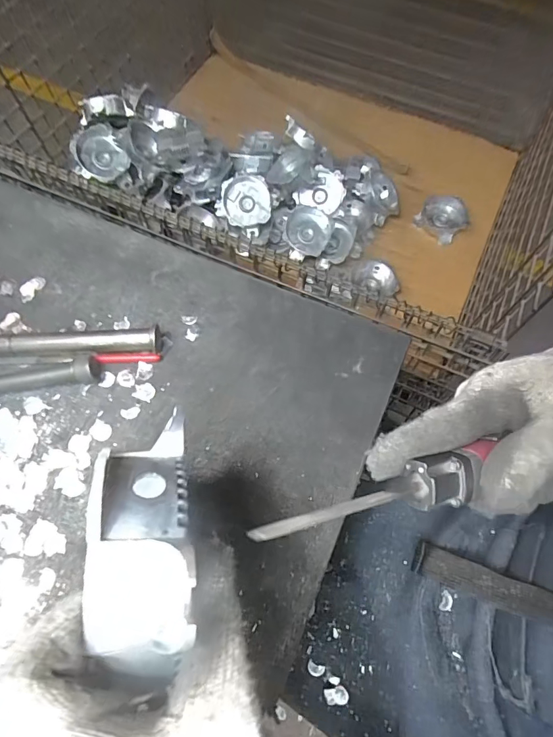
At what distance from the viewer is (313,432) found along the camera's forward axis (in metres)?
0.361

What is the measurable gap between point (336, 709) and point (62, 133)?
55.97 inches

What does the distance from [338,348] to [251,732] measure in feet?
0.947

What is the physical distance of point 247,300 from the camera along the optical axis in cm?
41.6

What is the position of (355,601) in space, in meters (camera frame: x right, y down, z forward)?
(0.072, 0.211, 0.373)

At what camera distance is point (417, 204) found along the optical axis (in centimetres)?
131.3

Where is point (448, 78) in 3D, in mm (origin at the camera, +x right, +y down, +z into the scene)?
(539, -901, 1339)

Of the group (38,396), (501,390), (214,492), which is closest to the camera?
(501,390)

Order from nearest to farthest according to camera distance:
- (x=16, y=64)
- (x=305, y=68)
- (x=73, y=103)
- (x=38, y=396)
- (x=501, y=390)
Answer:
1. (x=501, y=390)
2. (x=38, y=396)
3. (x=16, y=64)
4. (x=73, y=103)
5. (x=305, y=68)

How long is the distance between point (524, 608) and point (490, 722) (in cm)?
9.3

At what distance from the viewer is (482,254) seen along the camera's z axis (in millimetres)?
1220

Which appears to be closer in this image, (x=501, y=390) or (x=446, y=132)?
(x=501, y=390)

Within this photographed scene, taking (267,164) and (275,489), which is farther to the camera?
(267,164)

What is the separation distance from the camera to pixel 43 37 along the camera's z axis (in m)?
1.055

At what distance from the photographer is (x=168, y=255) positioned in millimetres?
436

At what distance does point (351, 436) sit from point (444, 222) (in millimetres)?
1074

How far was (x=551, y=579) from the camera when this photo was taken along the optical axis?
0.289 meters

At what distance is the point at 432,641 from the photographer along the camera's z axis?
0.316 m

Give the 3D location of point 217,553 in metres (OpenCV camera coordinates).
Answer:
(-0.027, 0.086, 0.195)

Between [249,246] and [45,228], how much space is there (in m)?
0.383

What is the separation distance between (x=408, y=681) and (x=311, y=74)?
186.3 cm

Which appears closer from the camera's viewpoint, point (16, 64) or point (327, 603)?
point (327, 603)

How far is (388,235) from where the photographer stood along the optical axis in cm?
125.3
